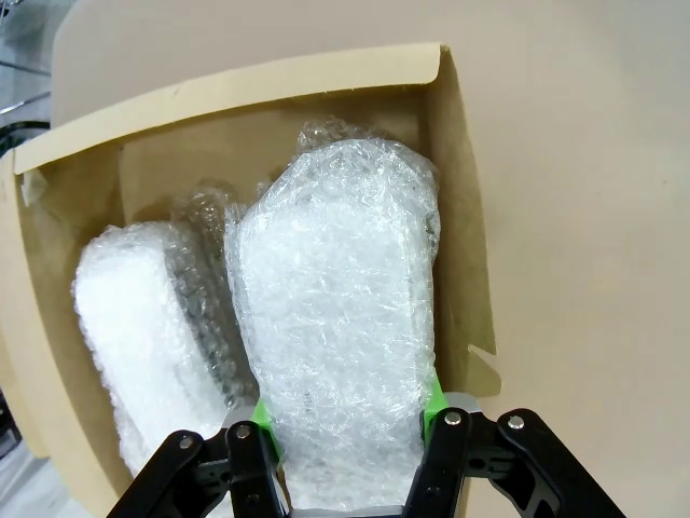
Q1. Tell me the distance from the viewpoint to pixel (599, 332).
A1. 21.3 centimeters

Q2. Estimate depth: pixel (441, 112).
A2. 13.3 centimeters

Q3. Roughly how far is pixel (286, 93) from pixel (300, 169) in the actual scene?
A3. 2.7 centimeters

